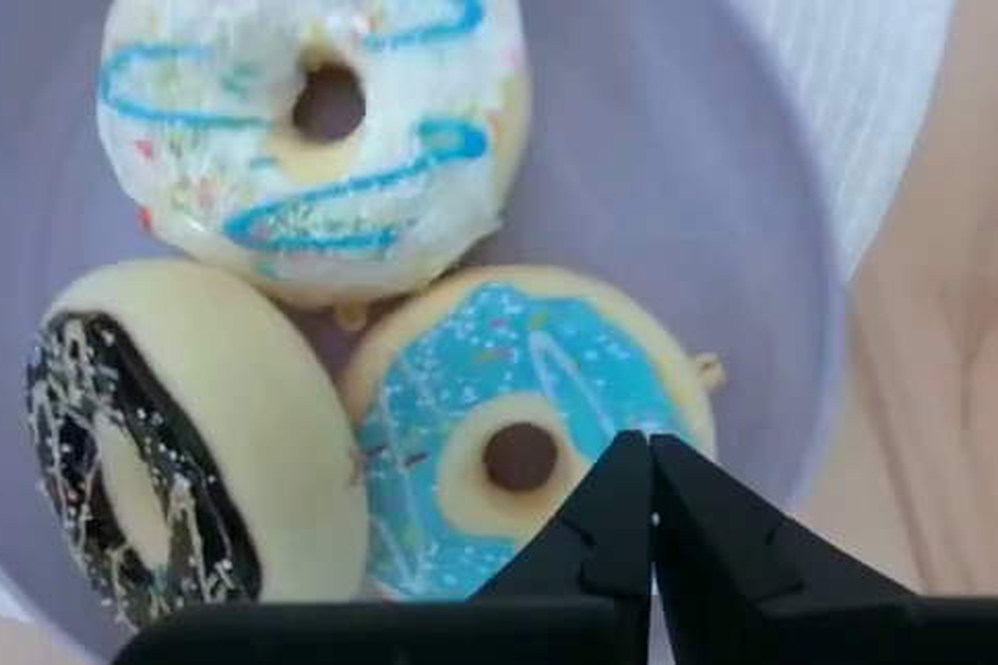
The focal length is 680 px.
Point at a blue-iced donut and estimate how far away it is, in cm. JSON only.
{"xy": [519, 366], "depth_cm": 12.8}
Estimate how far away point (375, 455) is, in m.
0.13
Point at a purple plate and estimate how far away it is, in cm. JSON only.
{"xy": [670, 197], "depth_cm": 14.6}
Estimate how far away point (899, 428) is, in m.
0.17
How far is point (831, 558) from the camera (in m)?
0.07
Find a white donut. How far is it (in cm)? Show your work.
Location: (339, 222)
Endpoints: (102, 137), (523, 137)
Size in pixels = 523 - 102 = 421 px
Physical size ~ 8.0 cm
Depth = focal length * physical size / size in pixels = 680 * 8.0 / 421 = 12.9 cm
